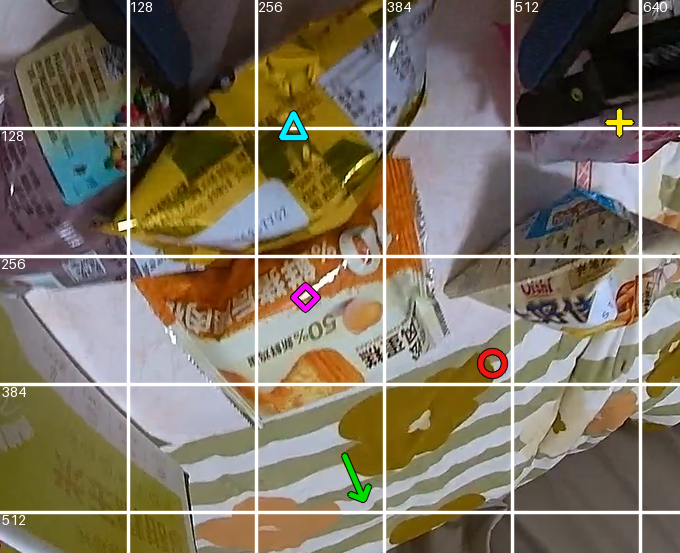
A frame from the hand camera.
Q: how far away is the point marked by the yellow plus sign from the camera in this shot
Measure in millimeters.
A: 137 millimeters
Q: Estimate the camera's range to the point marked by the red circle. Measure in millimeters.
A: 601 millimeters
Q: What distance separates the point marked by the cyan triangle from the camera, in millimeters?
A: 106 millimeters
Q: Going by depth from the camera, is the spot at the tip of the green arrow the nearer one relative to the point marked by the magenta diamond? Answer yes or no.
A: No
